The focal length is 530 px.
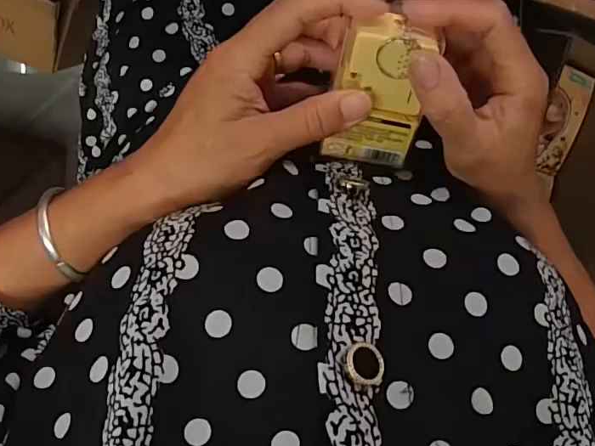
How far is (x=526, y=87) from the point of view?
246 millimetres

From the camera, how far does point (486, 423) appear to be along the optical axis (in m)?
0.19

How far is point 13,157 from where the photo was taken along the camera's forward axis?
1006mm

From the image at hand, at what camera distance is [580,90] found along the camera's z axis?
792mm

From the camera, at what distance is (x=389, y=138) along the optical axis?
28.3 cm

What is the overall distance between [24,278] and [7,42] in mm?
569

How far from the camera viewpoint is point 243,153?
0.26 meters

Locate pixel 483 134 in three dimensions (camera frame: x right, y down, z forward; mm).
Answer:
(95, -44, 255)

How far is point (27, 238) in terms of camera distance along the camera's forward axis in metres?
0.31

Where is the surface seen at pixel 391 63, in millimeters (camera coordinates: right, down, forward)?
(47, -79, 251)

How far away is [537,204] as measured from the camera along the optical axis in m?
0.30

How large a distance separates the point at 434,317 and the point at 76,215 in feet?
0.66

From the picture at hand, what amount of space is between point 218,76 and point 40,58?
0.61 meters

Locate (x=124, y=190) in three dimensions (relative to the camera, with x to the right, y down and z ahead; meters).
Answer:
(-0.093, -0.017, 0.273)

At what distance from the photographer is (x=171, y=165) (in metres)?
0.26
